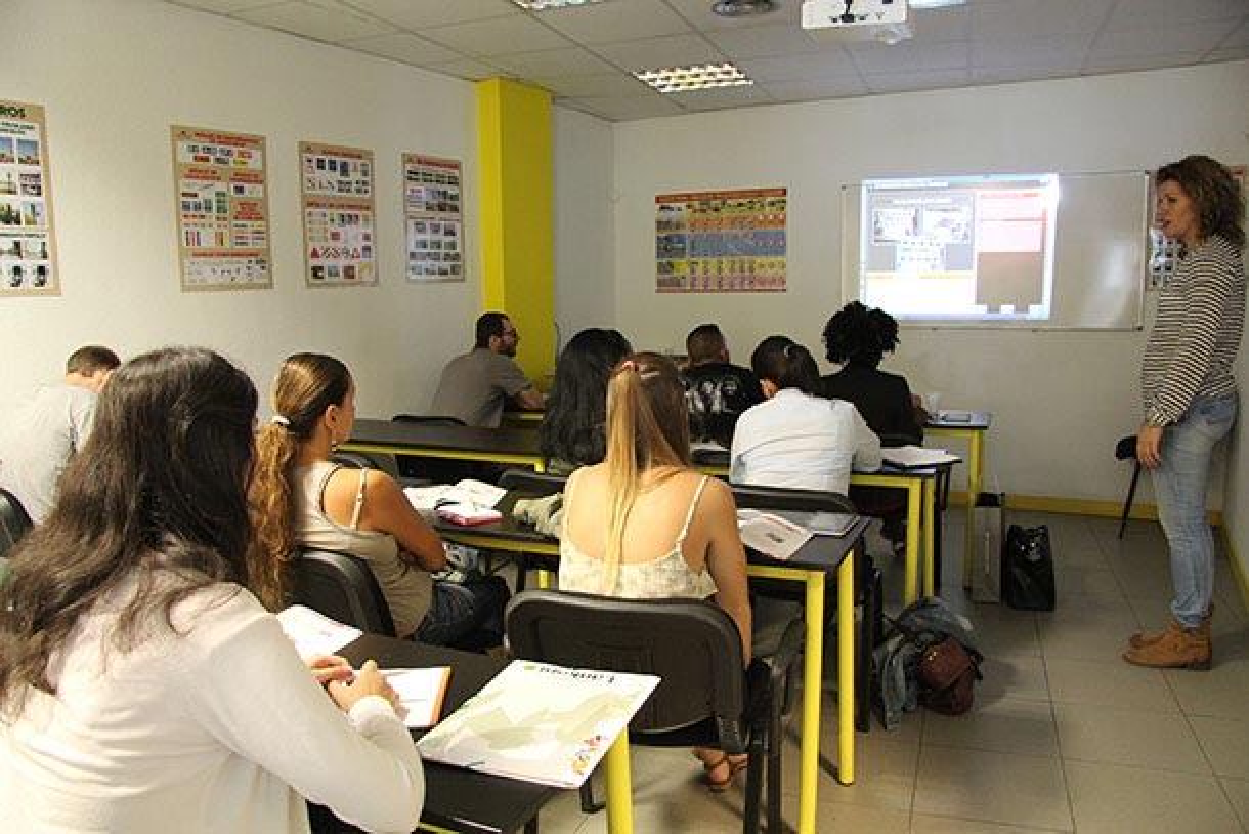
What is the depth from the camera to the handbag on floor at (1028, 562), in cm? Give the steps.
Opposite edges: (1028, 525), (1028, 611)
True span parallel to the image plane ≈ 35.5 cm
Apparent span = 611 − 525 = 86 px
Focal length ≈ 960 px
Depth = focal length × true span ÷ apparent span = 960 × 35.5 ÷ 86 = 396.3 cm
